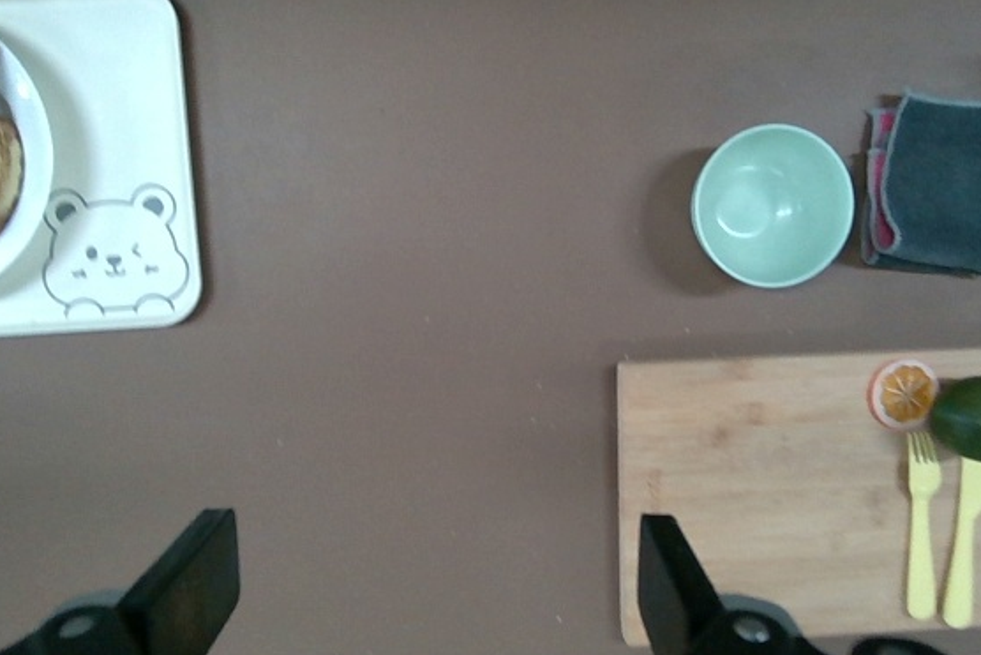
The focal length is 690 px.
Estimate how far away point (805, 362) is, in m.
0.551
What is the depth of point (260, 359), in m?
0.553
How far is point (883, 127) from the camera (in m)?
0.542
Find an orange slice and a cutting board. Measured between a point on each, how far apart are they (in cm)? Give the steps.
Orange slice: pixel (906, 385), depth ≈ 55.0 cm
Cutting board: pixel (764, 454), depth ≈ 55.5 cm
Gap in the image plane ≈ 12.7 cm
Depth gap = 55.5 - 55.0 = 0.5 cm
Total distance = sqrt(gap in the image plane^2 + depth gap^2) = sqrt(12.7^2 + 0.5^2) = 12.7 cm
